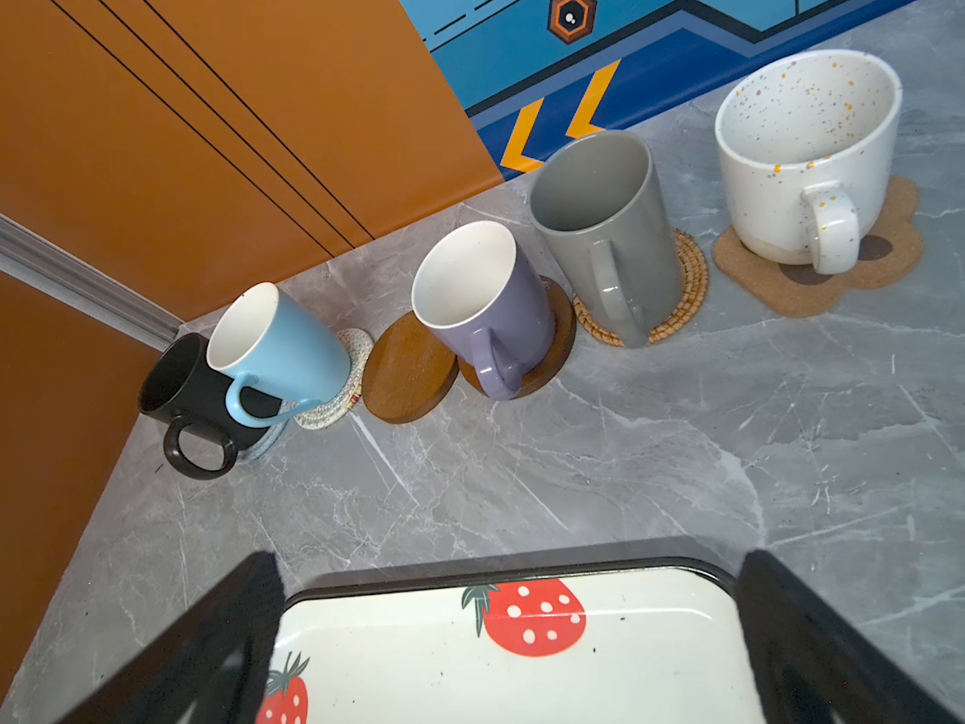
Can you confirm the tan woven coaster at (693,288) lies to the right of the end effector? Answer yes or no.
yes
Which way, and how far, should the hand shift sideways to be centered on the paw-shaped coaster at (888,244)?
9 in right
what sideways move puts the gripper in line with the white woven coaster at (337,402)?
7 in left
If the hand keeps moving straight where it points, how far until the fingertips are level with the white woven coaster at (337,402)?
12 in
